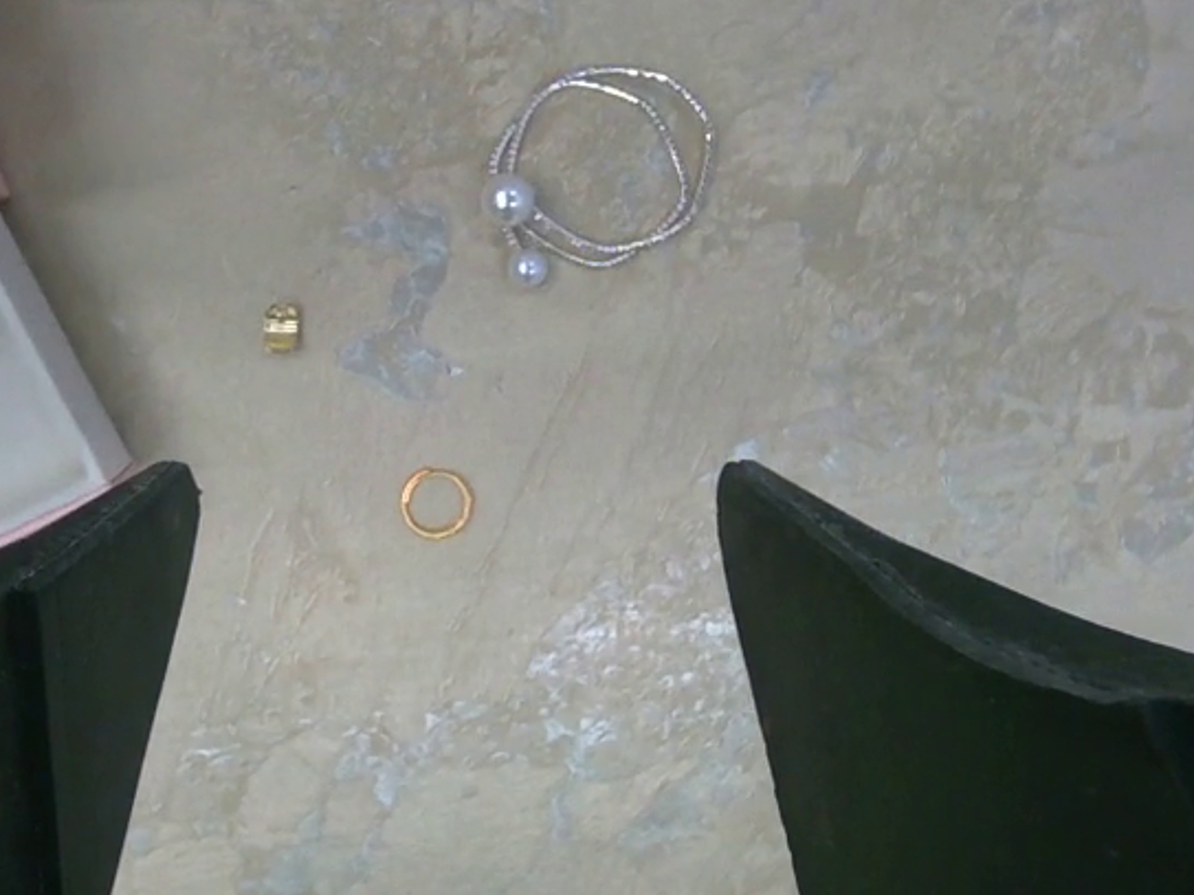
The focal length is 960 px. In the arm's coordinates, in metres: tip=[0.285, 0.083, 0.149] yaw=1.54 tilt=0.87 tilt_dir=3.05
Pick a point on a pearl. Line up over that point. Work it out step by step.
Pearl: at (506, 192)
Where the gripper would land: (421, 418)
Gap right in the picture ~ 0.024 m
Gap up in the picture ~ 0.067 m
Picture right, in the arm's axes = (cos(yaw), sin(yaw)) = (cos(1.54), sin(1.54)) = (0.031, 1.000)
Picture up, in the arm's axes = (-sin(yaw), cos(yaw)) = (-1.000, 0.031)
Move = gap right * picture right + gap up * picture up = 0.024 * (0.031, 1.000) + 0.067 * (-1.000, 0.031) = (-0.066, 0.026) m
Goal = tip + move = (0.285, 0.083) + (-0.066, 0.026) = (0.219, 0.109) m
Length of the move = sqrt((-0.066)**2 + 0.026**2) = 0.071 m
Already lined up (within 0.02 m)? 0.071 >= 0.02, so no
